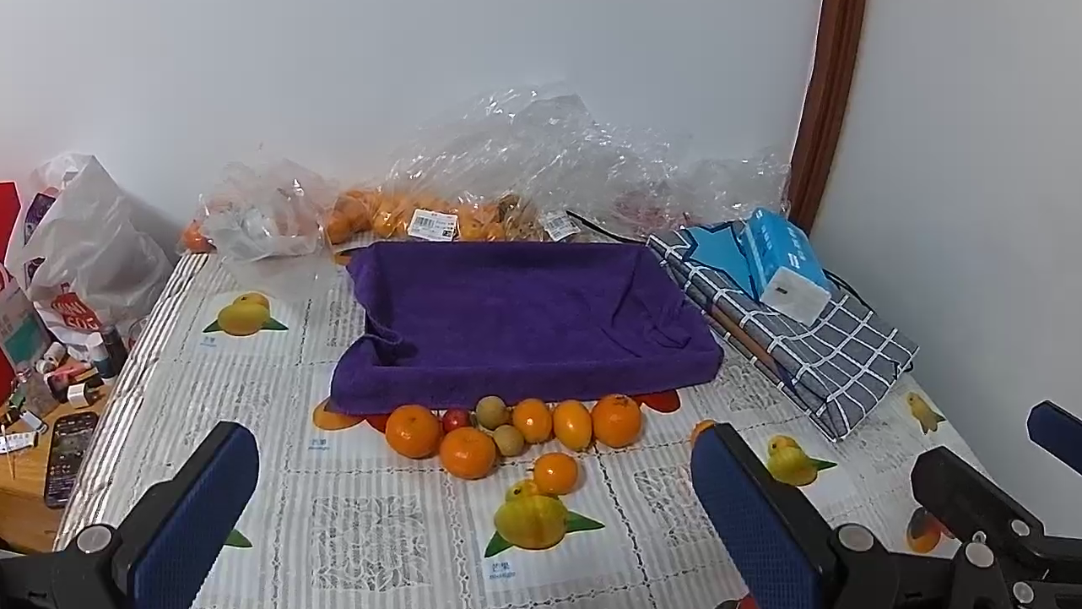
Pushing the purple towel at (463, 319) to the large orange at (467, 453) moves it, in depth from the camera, closer
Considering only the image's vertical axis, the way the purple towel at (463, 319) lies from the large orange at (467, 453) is up.
